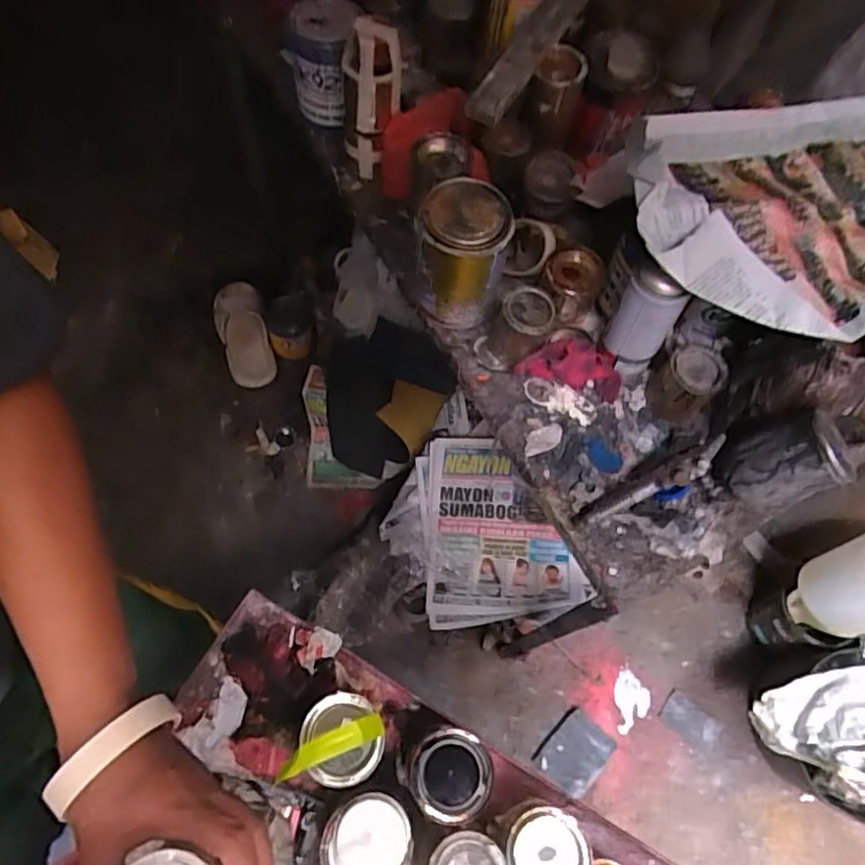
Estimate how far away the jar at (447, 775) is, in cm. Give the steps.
Edges: (447, 726), (447, 826)
Physical span ≈ 9.1 cm
Span in the image = 826 − 726 = 100 px
Focal length ≈ 620 px
Depth = focal length × physical span / span in the image = 620 × 9.1 / 100 = 56.4 cm
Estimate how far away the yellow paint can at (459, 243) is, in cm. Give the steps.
Edges: (486, 181), (443, 326)
Physical span ≈ 17.9 cm
Span in the image = √((486 − 443)² + (326 − 181)²) = 151 px
Depth = focal length × physical span / span in the image = 620 × 17.9 / 151 = 73.5 cm
